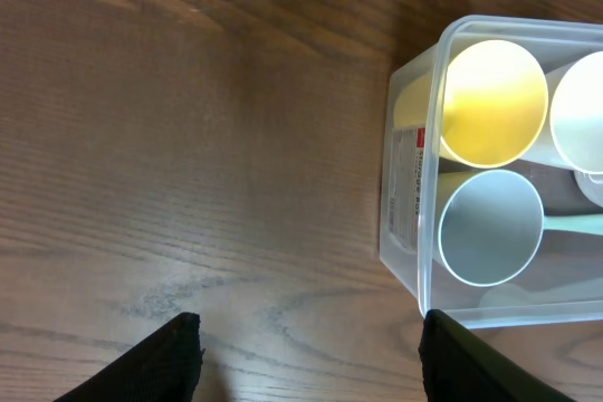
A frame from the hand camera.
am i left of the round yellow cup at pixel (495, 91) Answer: Yes
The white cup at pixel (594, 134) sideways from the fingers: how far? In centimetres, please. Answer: Right: 19.9 cm
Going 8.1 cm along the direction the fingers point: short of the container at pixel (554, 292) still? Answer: Yes
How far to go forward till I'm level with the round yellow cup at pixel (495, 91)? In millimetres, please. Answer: 190 mm
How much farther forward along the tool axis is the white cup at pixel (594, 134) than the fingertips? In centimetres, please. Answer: 17.1 cm
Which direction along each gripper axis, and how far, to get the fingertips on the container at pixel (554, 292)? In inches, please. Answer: Right: 8.4 in, down: 5.2 in, forward: 6.7 in
